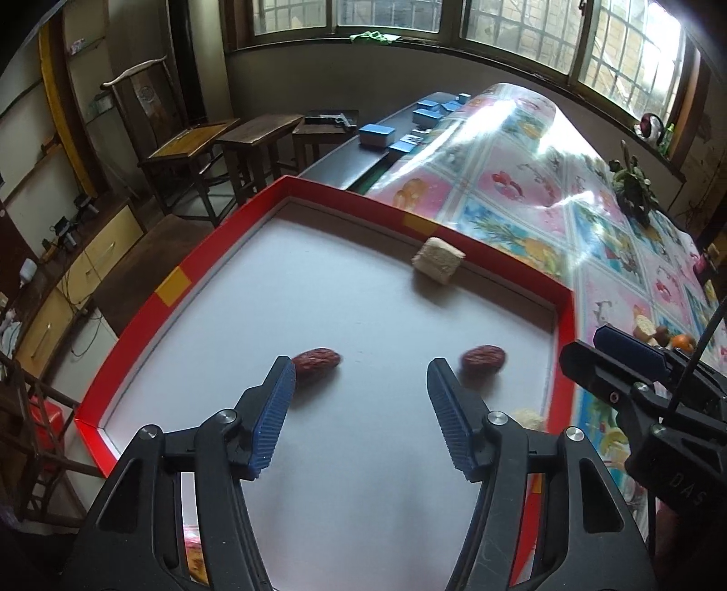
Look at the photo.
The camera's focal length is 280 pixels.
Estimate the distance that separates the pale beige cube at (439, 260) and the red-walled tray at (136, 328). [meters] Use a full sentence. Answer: The segment joining the pale beige cube at (439, 260) and the red-walled tray at (136, 328) has a length of 0.207 m.
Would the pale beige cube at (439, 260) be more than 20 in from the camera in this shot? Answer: No
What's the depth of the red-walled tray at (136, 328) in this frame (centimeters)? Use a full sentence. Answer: The red-walled tray at (136, 328) has a depth from the camera of 13.8 cm.
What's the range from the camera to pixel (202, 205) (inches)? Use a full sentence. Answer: The distance from the camera to pixel (202, 205) is 53.2 in.
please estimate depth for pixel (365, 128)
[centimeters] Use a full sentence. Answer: Pixel (365, 128) is at a depth of 31.8 cm.
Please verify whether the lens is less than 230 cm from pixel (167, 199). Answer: Yes
